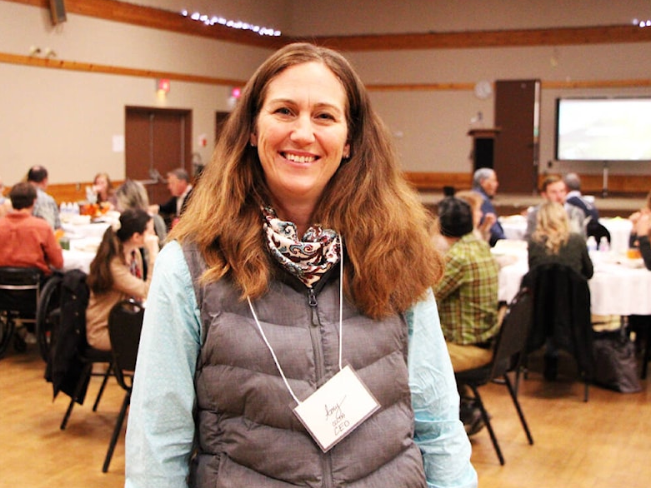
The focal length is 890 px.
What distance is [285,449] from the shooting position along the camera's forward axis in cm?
137

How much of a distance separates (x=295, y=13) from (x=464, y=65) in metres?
3.52

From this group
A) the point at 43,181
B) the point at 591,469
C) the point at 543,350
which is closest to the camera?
the point at 591,469

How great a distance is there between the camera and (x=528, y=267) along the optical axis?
5968 millimetres

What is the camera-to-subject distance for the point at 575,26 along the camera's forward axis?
1560 cm

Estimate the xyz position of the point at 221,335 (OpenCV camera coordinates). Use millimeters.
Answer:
(-163, 143, 1385)

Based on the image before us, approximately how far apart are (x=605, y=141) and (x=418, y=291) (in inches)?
584

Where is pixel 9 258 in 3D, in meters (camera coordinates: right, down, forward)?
(-2.18, 0.10, 6.08)

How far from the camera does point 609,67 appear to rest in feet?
50.6

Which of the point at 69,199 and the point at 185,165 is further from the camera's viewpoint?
the point at 185,165

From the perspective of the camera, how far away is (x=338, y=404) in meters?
1.39

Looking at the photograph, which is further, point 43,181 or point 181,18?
point 181,18

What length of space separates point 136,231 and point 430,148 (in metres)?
12.2

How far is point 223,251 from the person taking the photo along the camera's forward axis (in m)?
1.45

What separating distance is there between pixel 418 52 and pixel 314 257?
15574mm

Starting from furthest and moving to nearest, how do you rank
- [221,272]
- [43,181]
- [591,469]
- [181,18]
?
1. [181,18]
2. [43,181]
3. [591,469]
4. [221,272]

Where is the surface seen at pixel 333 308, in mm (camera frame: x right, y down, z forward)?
(12, 107, 1466)

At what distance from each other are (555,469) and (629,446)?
0.59m

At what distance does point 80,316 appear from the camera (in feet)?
15.5

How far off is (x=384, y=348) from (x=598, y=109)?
14958 mm

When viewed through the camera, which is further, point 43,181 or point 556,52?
point 556,52

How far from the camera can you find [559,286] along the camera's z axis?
5.45 meters

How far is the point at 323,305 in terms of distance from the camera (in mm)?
1462
